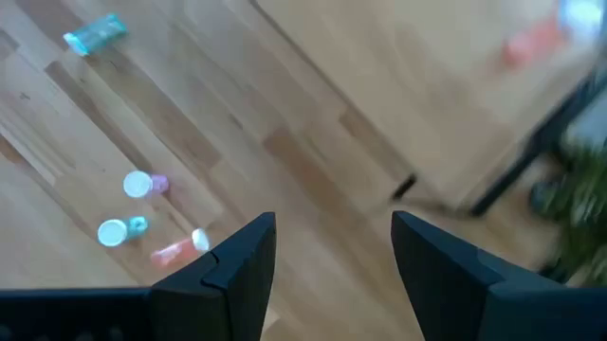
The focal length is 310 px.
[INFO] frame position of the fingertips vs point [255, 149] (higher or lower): Lower.
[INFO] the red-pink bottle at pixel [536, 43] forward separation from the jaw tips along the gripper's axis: 0.185 metres.
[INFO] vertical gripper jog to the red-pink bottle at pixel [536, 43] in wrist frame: Up 0.067 metres.
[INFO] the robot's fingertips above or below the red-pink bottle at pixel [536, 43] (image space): Below.
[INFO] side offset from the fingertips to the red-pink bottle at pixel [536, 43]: Right 0.182 metres.
